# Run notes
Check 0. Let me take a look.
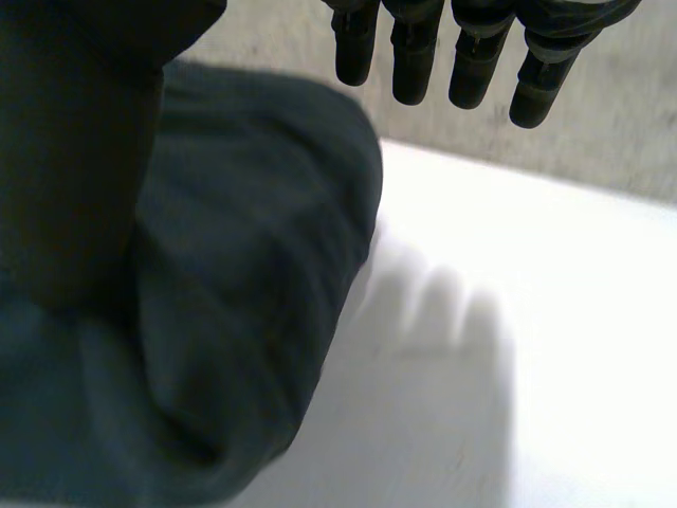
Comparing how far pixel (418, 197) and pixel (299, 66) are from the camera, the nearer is pixel (418, 197).
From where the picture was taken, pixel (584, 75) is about 54.0 cm away.
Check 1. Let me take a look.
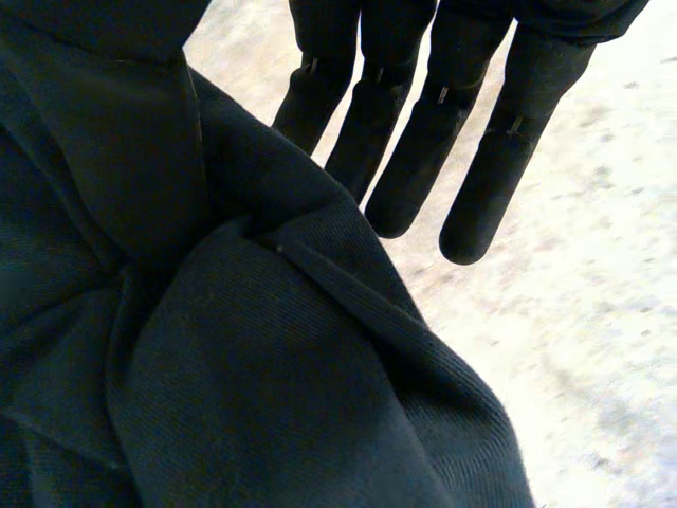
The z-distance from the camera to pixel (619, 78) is 54.5 cm.
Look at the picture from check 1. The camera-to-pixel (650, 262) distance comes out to 50.6 cm.
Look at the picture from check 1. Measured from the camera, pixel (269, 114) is 73.2 cm away.
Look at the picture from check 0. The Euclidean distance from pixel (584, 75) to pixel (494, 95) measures 11.1 cm.
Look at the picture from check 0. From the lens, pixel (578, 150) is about 57.3 cm away.
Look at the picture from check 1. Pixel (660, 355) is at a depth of 49.1 cm.
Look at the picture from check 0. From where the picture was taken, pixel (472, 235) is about 48.0 cm away.
